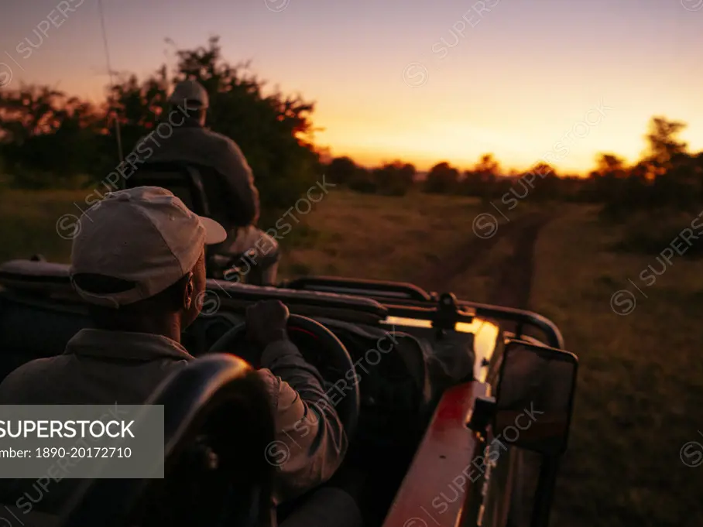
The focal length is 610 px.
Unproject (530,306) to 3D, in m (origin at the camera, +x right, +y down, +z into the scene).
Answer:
(3.16, 0.75, 10.82)

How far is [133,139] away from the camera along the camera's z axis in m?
9.24

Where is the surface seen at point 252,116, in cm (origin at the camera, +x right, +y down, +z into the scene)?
(-195, -288, 1183)

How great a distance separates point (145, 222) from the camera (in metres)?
1.14

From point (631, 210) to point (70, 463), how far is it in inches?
1361

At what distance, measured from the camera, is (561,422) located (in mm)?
1865

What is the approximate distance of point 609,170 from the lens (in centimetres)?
4587

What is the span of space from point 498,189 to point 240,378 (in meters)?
62.6

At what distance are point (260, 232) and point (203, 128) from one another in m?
1.02

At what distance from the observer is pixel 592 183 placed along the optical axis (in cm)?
5649

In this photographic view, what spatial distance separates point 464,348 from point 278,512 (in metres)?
0.92

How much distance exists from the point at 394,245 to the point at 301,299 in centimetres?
1735

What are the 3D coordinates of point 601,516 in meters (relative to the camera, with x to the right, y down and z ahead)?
(1.64, 1.66, 4.02)

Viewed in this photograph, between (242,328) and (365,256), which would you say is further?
(365,256)

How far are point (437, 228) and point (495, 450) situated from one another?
24.4 m

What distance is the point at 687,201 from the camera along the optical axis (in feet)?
97.8

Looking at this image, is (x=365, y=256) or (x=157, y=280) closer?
(x=157, y=280)

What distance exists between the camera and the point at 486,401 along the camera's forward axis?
1929mm

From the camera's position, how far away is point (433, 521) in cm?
150

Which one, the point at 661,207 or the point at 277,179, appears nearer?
the point at 277,179

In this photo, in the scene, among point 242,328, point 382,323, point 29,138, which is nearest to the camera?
point 242,328

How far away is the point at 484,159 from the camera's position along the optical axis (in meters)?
68.8

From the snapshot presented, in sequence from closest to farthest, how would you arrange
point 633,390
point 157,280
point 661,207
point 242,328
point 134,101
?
point 157,280, point 242,328, point 633,390, point 134,101, point 661,207
